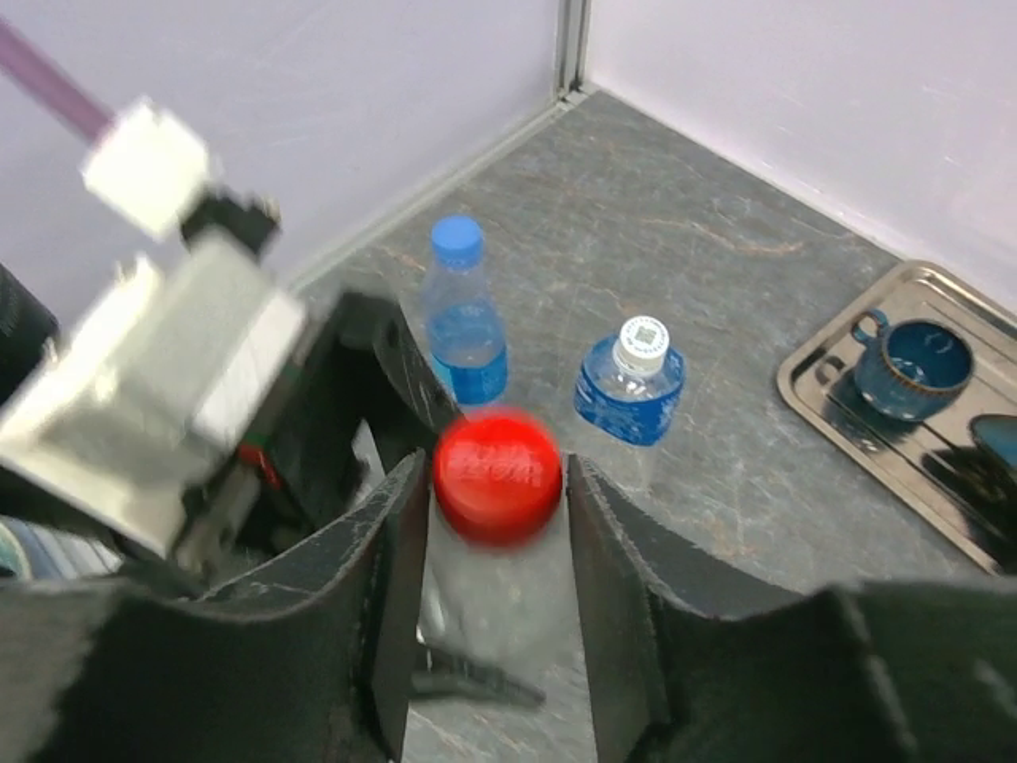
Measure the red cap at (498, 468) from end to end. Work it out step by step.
Real size ≈ 3.0 cm
Edge pixels: (498, 410), (498, 546)
Apparent size = 546 - 410 = 136 px
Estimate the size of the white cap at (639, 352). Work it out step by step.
Real size ≈ 3.5 cm
Edge pixels: (631, 373), (653, 318)
Apparent size = √((653 - 631)² + (373 - 318)²) = 59 px
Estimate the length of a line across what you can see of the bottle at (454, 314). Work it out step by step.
Real size ≈ 5.3 cm
Edge pixels: (425, 320), (495, 306)
Apparent size = √((495 - 425)² + (320 - 306)²) = 71 px
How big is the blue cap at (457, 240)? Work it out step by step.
Real size ≈ 3.4 cm
Edge pixels: (457, 215), (457, 267)
Apparent size = 267 - 215 = 52 px
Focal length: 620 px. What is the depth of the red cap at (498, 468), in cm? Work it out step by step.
Depth = focal length · real size / apparent size = 620 · 3.0 / 136 = 13.7 cm
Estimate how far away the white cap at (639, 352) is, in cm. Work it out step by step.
Depth = focal length · real size / apparent size = 620 · 3.5 / 59 = 36.8 cm
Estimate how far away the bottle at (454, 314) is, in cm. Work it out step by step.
Depth = focal length · real size / apparent size = 620 · 5.3 / 71 = 46.3 cm
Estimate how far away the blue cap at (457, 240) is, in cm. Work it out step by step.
Depth = focal length · real size / apparent size = 620 · 3.4 / 52 = 40.5 cm
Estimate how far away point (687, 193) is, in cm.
72.9
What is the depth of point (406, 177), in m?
0.77
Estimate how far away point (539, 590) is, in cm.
16.6
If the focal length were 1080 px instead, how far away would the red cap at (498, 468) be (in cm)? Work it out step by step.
Depth = focal length · real size / apparent size = 1080 · 3.0 / 136 = 23.8 cm
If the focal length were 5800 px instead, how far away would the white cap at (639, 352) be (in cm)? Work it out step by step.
Depth = focal length · real size / apparent size = 5800 · 3.5 / 59 = 344.1 cm
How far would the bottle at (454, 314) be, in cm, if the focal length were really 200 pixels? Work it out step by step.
Depth = focal length · real size / apparent size = 200 · 5.3 / 71 = 14.9 cm
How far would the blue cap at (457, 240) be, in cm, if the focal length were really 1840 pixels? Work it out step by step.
Depth = focal length · real size / apparent size = 1840 · 3.4 / 52 = 120.3 cm
